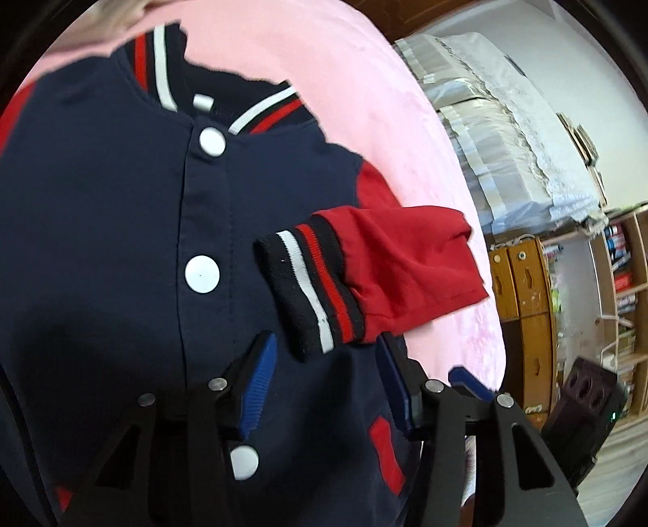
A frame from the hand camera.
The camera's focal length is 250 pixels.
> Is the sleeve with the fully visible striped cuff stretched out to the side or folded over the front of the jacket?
Folded over the front
> What's the distance to the spot at <489, 117> from the camera position? Roughly is fine. Tell me briefly.
About 85 cm.
> How much more remote from the camera is the spot at <381, 285> than the navy jacket at <114, 251>? Roughly is fine. Tell me briefly.
It's 8 cm farther away.
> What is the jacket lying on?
The jacket is lying on a soft pink surface that looks like a bed.
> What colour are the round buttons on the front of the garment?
The round buttons are white.
> Let me know how far beyond the red sleeve at <405, 264> the spot at <458, 336> sits along the viewing direction. Roughly is fine. Tell me briefly.
About 13 cm.
